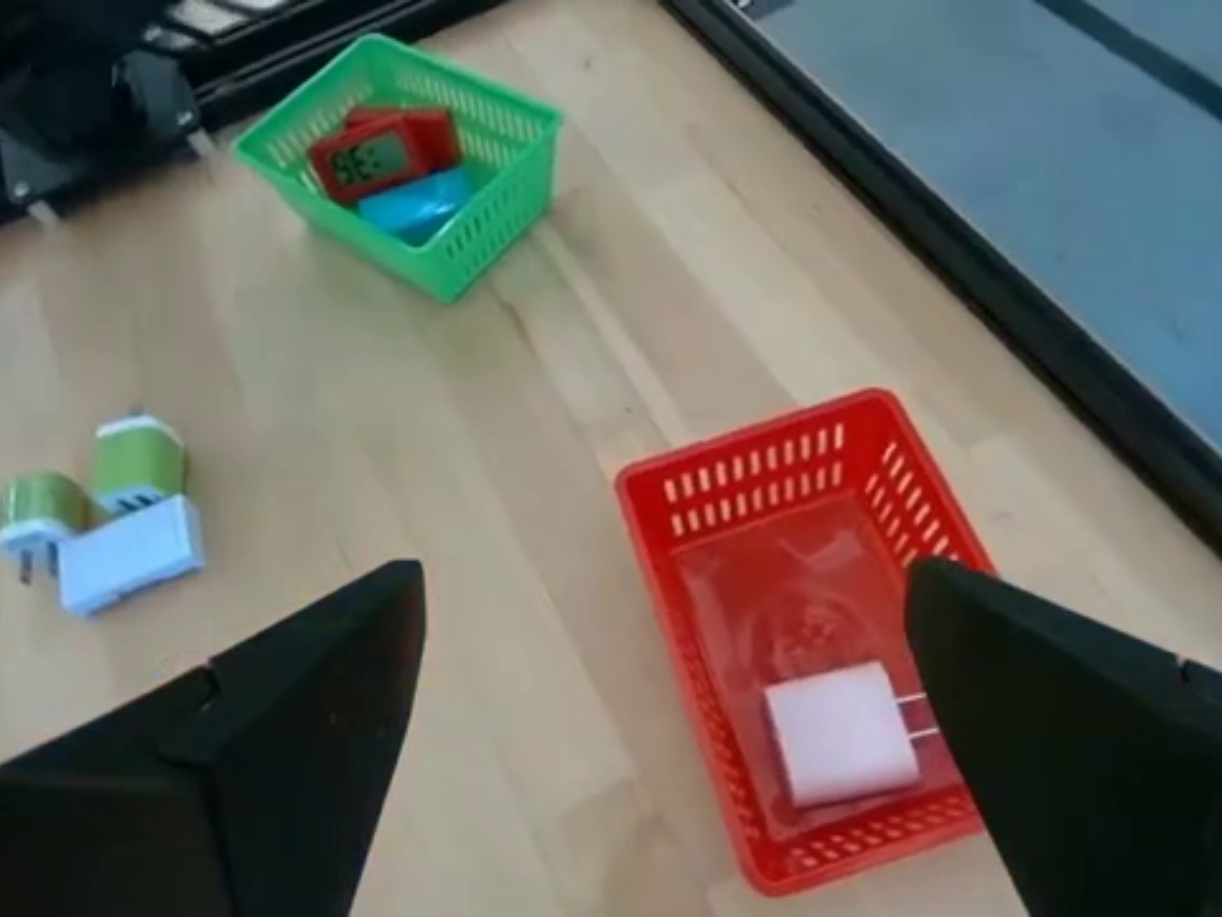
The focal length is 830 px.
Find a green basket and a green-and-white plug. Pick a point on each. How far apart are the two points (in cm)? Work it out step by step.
Green basket: at (383, 72), depth: about 48.7 cm
Green-and-white plug: at (44, 497), depth: about 38.6 cm
Gap in the image plane: about 28.0 cm
Depth gap = 48.7 - 38.6 = 10.1 cm
Distance = sqrt(gap in the image plane^2 + depth gap^2) = sqrt(28.0^2 + 10.1^2) = 29.8 cm
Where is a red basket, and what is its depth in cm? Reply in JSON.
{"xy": [785, 518], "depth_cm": 35.7}
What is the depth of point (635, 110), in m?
0.50
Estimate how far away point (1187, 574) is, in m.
0.33
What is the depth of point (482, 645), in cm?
35.1
